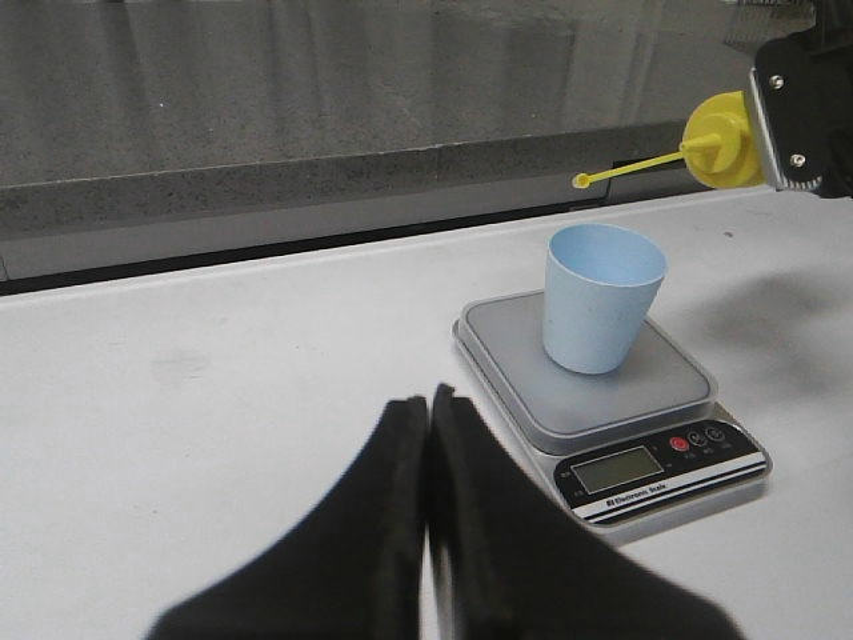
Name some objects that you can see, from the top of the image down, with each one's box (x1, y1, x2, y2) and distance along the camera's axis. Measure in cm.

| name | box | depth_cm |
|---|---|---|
| light blue cup | [542, 224, 666, 375] | 46.0 |
| gray electronic scale | [454, 292, 772, 544] | 41.6 |

